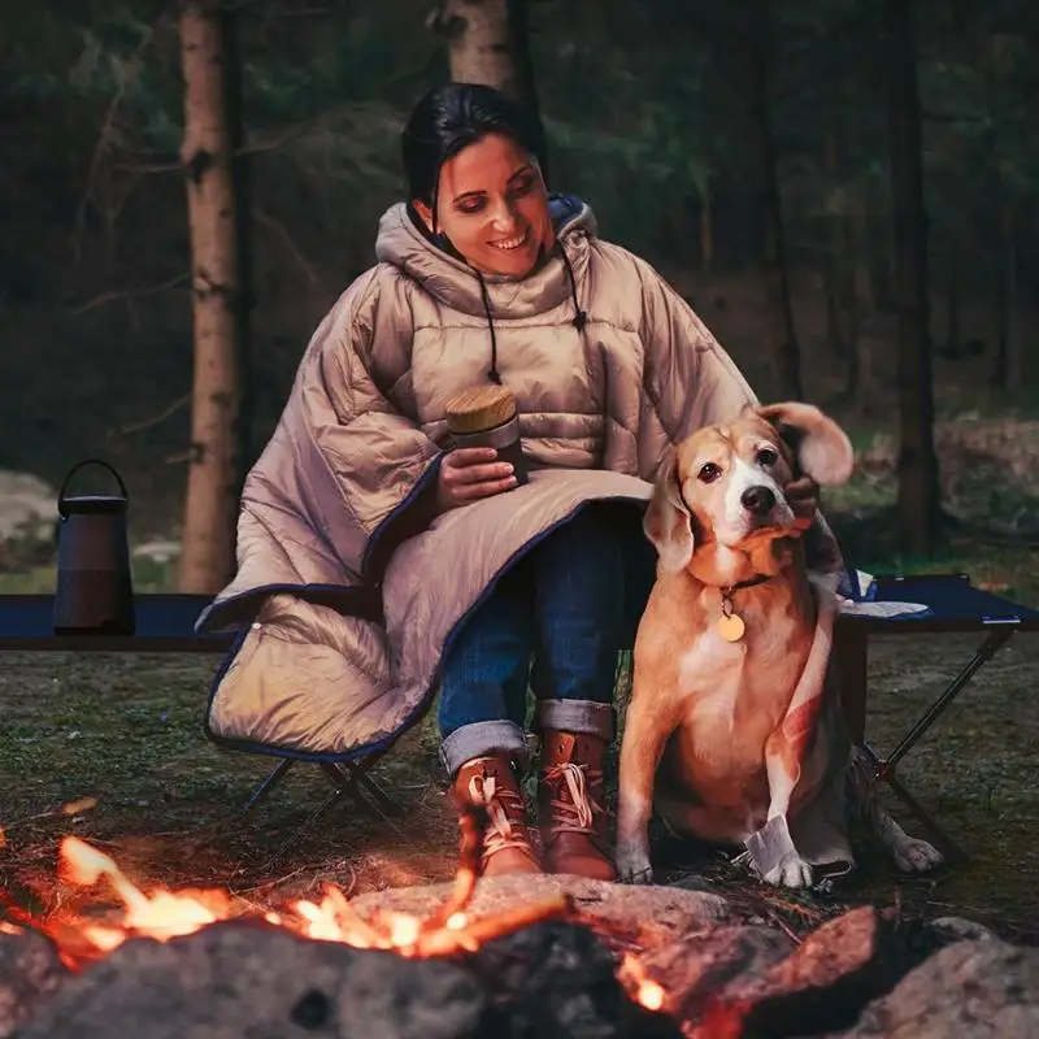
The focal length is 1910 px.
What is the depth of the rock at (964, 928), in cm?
302.9
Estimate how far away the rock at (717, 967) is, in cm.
285.0
